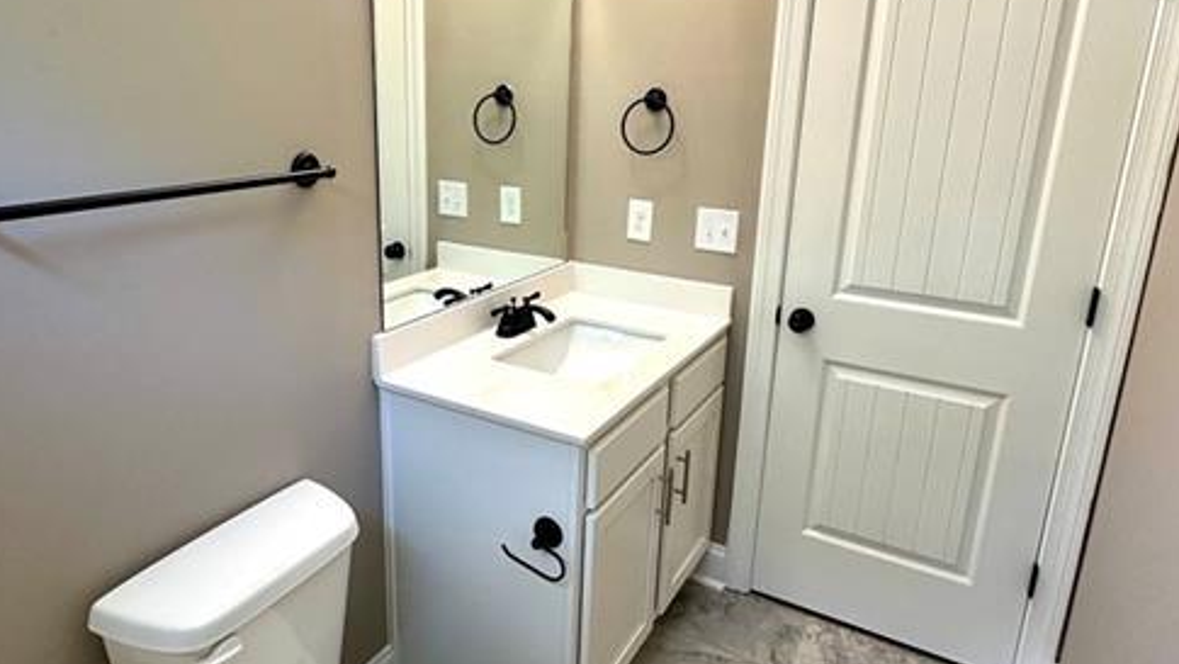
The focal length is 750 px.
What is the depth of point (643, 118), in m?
2.119
